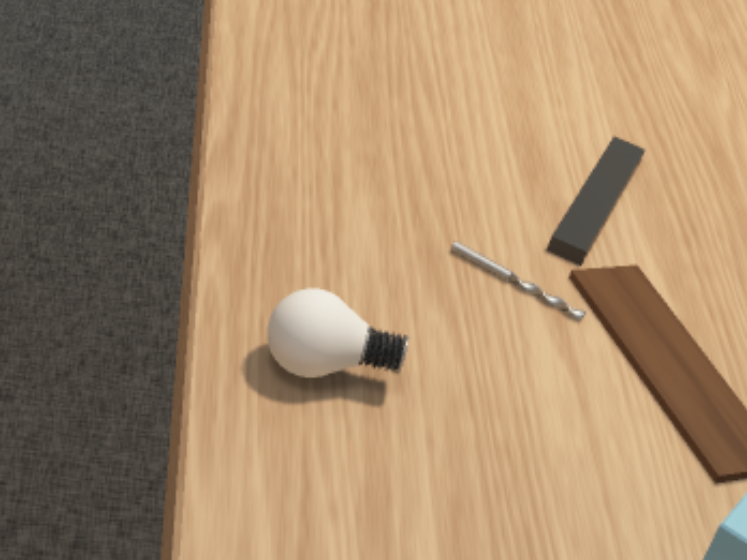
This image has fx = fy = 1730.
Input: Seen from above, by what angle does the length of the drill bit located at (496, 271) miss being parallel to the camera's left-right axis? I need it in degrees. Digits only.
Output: 31
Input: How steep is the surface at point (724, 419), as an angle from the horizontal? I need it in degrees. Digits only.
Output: 0
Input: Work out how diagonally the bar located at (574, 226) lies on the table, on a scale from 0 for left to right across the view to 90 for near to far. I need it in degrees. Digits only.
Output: 67
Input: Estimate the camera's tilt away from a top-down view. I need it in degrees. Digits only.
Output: 54
